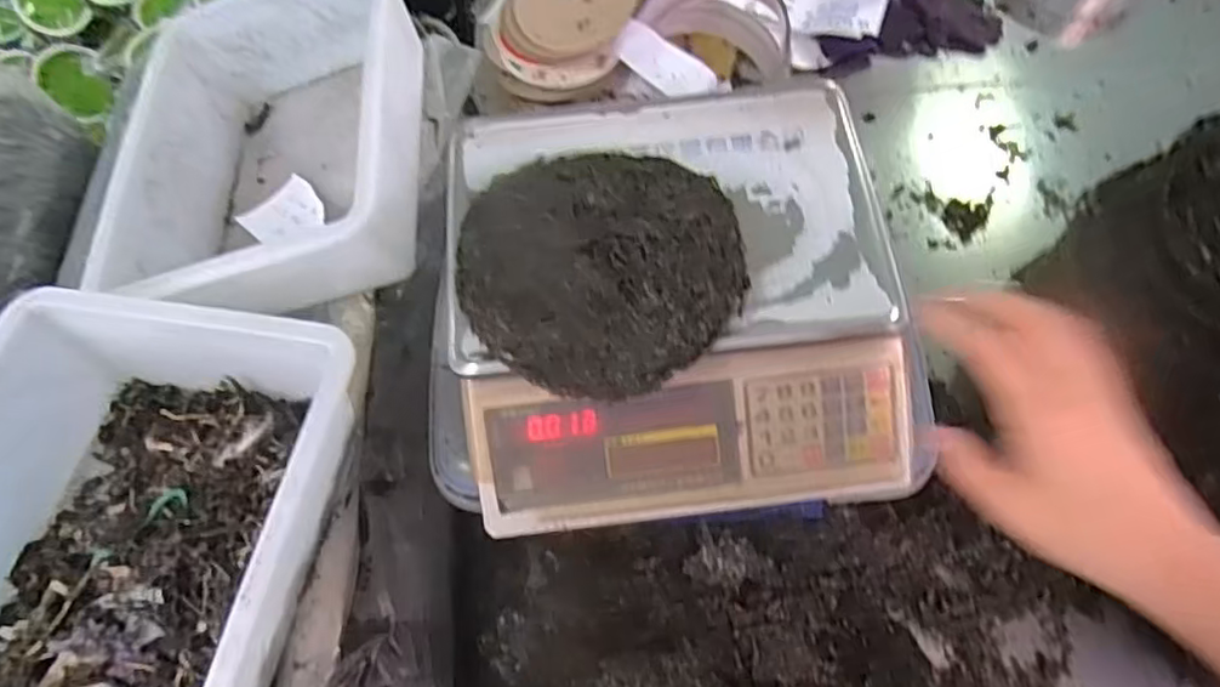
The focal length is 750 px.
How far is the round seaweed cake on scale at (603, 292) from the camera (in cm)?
52.3
